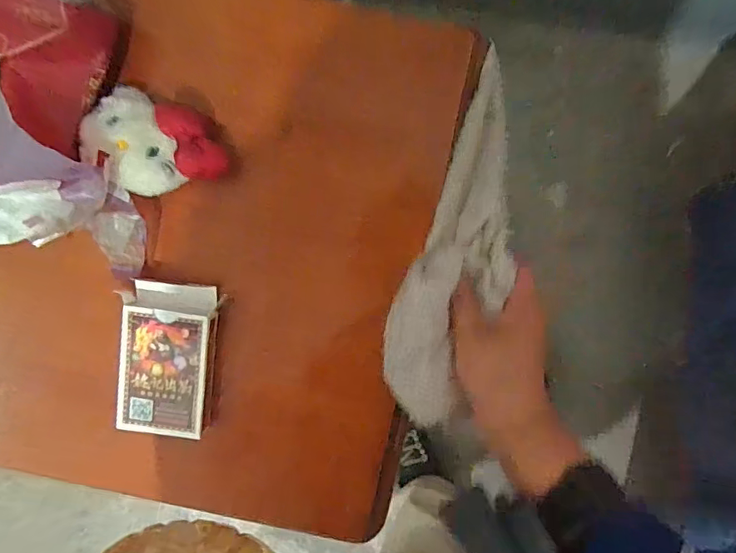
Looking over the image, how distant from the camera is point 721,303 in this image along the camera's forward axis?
22.04 inches

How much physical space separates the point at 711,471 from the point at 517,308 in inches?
16.08

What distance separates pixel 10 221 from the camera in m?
0.312

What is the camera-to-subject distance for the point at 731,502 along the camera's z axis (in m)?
0.531

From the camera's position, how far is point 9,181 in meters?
0.297

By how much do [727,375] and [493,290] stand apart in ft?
1.271

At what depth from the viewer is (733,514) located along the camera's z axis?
0.529m

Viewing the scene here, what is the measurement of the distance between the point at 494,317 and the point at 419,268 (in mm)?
61

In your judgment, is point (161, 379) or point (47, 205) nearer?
point (47, 205)

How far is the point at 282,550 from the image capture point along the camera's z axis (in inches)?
34.65

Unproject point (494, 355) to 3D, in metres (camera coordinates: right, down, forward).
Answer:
(0.081, 0.050, 0.322)

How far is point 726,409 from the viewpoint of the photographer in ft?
1.785

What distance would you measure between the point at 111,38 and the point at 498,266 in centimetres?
28.4

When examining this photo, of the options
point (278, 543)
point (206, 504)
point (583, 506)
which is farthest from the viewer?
point (278, 543)

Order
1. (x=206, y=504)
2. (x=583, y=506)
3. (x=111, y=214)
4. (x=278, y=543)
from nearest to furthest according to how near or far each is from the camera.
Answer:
1. (x=583, y=506)
2. (x=111, y=214)
3. (x=206, y=504)
4. (x=278, y=543)

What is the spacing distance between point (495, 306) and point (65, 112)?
29.7 centimetres

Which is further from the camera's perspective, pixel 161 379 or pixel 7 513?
pixel 7 513

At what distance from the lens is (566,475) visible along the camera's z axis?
276 mm

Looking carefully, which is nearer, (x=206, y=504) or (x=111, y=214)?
(x=111, y=214)

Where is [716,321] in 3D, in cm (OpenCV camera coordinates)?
(39.0, 5.0, 56.5)

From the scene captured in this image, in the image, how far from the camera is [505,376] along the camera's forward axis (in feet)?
1.041

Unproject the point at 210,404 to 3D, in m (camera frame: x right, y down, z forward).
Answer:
(-0.114, 0.092, 0.365)

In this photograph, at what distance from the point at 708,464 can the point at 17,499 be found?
1.107 meters
